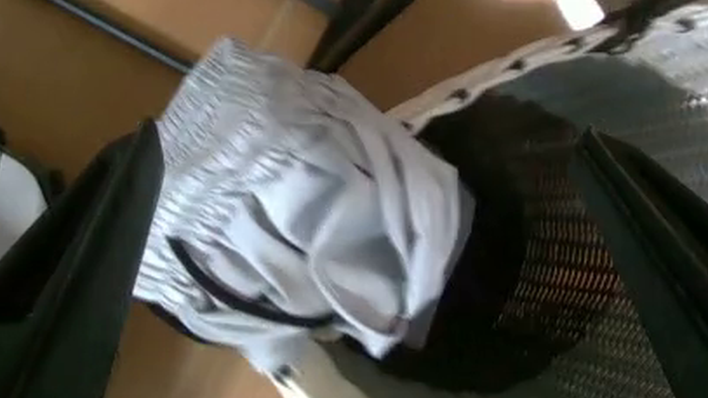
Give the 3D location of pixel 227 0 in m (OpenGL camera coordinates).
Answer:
(-0.141, 0.221, -0.615)

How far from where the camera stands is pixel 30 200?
1.343 ft

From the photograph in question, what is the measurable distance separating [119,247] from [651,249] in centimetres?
12.2

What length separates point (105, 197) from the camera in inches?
4.96

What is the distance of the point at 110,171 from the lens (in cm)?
13.5

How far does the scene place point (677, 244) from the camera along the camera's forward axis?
126 mm

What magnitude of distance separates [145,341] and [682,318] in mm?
634

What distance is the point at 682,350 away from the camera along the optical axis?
0.12 meters

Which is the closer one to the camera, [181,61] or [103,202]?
[103,202]

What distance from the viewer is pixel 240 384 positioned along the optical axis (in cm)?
66.3

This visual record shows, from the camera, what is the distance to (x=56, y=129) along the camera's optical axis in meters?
0.58

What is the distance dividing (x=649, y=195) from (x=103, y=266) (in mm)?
127

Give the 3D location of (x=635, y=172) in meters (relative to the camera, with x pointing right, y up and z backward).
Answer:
(0.072, 0.007, -0.147)

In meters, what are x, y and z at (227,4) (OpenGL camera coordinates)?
(-0.141, 0.217, -0.616)

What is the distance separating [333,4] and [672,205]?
0.57 meters

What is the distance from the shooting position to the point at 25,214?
0.41 metres

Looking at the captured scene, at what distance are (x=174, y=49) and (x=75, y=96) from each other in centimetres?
11.6

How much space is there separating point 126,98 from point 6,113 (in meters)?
0.12

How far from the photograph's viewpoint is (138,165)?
0.14m
